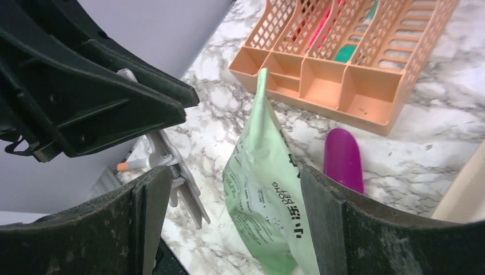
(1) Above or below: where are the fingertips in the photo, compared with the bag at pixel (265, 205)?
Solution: Above.
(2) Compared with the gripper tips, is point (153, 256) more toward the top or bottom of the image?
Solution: Bottom.
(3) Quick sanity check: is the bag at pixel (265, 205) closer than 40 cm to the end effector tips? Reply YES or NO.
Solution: YES.
